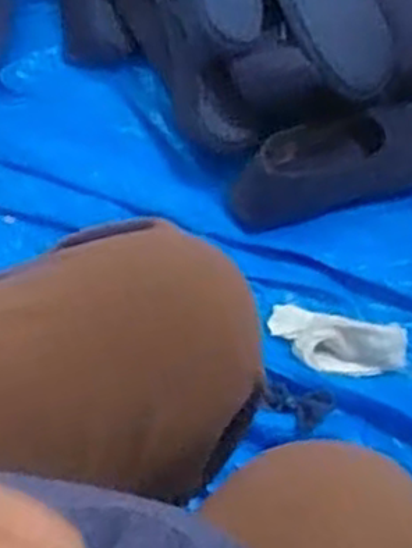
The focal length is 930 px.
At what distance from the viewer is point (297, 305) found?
3.042 ft

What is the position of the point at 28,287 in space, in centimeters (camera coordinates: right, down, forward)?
(-7.4, 0.6, 39.1)

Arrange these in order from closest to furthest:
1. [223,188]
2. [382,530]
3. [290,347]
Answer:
[382,530]
[290,347]
[223,188]

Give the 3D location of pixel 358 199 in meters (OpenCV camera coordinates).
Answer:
(0.161, -0.079, 0.984)

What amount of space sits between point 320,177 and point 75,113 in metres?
0.285

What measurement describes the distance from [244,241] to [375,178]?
0.155m

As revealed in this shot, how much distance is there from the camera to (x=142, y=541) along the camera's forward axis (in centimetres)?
30.2

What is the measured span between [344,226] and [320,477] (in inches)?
24.60

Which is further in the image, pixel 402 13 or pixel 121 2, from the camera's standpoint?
pixel 121 2

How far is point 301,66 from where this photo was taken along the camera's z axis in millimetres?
902

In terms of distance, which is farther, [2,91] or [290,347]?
[2,91]

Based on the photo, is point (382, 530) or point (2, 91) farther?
point (2, 91)

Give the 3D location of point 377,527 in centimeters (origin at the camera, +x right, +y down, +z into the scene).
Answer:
(6.7, 9.9, 36.0)

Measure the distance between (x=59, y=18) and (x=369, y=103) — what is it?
0.403 meters

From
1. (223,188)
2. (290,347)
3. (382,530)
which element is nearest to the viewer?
(382,530)

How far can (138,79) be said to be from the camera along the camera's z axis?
1066mm

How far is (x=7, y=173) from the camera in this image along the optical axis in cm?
100.5

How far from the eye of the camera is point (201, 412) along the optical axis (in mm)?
403

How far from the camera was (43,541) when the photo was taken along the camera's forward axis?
24.4 centimetres

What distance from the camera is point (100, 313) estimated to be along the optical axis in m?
0.385

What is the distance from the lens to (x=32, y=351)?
1.208ft

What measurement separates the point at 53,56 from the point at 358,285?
44.9 centimetres

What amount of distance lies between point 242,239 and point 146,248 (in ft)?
1.818
